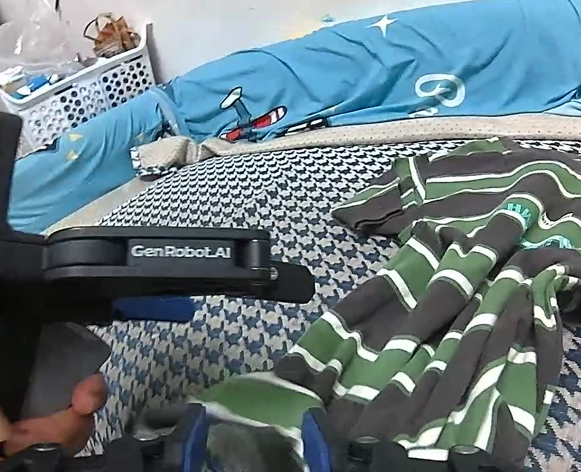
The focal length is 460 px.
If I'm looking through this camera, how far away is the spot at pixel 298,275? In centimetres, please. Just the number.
21.8
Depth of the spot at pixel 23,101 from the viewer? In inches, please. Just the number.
30.3
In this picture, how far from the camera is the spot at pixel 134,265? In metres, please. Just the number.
0.152
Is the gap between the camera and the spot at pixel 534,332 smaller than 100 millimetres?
Nope
